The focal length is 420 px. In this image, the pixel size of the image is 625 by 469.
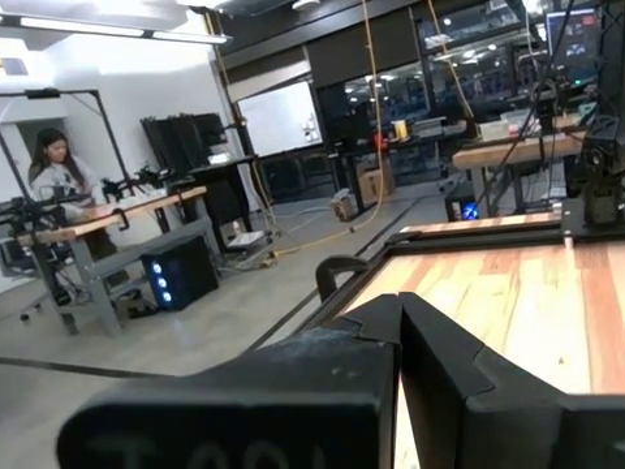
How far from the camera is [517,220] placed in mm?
787

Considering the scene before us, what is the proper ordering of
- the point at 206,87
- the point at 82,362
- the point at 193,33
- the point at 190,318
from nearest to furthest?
the point at 82,362 → the point at 190,318 → the point at 193,33 → the point at 206,87

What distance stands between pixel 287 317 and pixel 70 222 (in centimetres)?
184.2

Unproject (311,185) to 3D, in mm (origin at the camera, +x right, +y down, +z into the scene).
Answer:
(8, -621, 5430)

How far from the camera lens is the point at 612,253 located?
579 mm

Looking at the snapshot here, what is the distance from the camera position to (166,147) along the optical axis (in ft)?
14.369

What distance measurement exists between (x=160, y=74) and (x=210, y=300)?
2.873 m

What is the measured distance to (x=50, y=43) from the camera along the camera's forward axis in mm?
4373

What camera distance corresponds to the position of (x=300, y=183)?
5.466 meters

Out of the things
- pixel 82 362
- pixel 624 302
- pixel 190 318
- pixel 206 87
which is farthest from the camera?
pixel 206 87

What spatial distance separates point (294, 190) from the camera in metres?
5.508

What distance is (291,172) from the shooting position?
5.463 m

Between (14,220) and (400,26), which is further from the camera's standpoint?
(400,26)

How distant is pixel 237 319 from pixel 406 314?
296.4 cm

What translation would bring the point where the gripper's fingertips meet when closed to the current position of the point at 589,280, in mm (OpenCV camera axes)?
(344, 41, 411)

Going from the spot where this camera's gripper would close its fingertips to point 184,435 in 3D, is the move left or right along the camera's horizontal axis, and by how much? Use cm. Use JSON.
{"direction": "left", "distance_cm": 3.2}

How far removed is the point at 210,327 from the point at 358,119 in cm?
289.3

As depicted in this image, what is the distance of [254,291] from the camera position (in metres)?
3.426

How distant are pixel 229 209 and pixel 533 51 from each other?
11.081 feet

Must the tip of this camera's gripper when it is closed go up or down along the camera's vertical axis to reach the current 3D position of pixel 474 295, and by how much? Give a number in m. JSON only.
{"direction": "down", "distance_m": 0.065}

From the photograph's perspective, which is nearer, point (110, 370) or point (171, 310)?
point (110, 370)

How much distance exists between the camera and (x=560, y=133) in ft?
6.340

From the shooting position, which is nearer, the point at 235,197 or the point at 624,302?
the point at 624,302

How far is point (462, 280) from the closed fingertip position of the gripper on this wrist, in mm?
564

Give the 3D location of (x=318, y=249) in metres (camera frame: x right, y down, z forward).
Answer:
(0.068, 0.145, 4.050)

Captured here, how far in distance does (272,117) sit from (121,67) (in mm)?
1639

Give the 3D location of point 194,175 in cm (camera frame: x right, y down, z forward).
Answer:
(-107.5, -54.7, 403.6)
